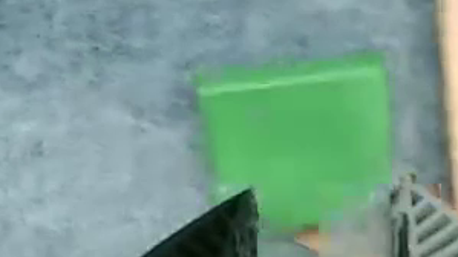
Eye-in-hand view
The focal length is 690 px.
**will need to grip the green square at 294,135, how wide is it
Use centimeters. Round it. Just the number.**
4

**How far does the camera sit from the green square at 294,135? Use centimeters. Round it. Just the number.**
13

